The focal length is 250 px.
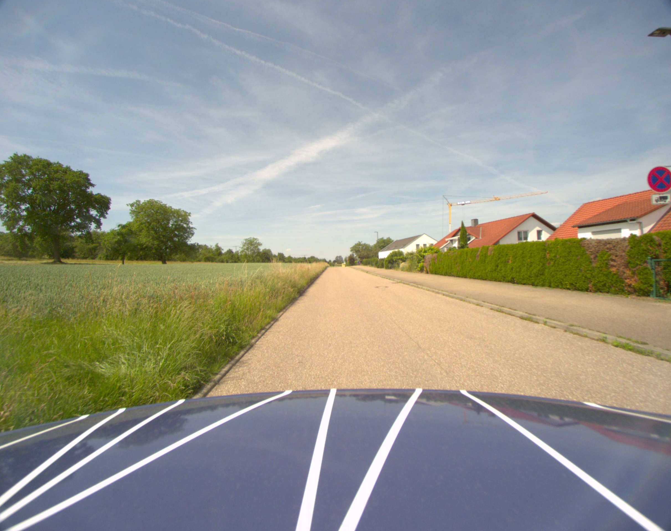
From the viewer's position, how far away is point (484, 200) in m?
62.3

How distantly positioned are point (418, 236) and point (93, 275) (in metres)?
50.6

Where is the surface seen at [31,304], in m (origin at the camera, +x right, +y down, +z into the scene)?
(-5.84, 0.75, 4.83)

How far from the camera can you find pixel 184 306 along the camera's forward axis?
4.44 metres

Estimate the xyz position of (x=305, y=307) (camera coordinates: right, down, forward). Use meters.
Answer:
(-1.09, 1.55, 9.27)

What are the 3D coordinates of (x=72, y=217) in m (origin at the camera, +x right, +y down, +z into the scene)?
(-51.91, -9.44, 49.53)

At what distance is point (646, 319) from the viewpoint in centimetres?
543

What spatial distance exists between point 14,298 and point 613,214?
101ft

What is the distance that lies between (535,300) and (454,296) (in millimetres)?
2548

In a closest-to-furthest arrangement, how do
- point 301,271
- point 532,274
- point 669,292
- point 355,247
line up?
1. point 669,292
2. point 532,274
3. point 301,271
4. point 355,247

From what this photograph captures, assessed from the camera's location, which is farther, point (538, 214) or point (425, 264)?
point (538, 214)

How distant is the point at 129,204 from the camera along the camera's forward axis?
55.1 metres

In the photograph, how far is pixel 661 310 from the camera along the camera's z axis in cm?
599

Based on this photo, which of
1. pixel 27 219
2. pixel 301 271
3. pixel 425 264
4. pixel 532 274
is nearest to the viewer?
pixel 532 274

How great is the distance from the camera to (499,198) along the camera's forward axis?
61636mm

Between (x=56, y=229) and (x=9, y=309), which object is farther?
(x=56, y=229)

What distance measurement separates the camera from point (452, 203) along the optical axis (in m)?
64.3

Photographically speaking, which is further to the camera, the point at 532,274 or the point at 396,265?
the point at 396,265

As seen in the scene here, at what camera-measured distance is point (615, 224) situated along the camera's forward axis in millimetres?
17328

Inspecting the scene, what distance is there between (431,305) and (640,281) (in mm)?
5281

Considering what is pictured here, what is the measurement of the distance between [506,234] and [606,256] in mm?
23733

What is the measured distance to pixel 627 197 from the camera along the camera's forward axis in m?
20.8

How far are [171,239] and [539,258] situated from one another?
67371 mm
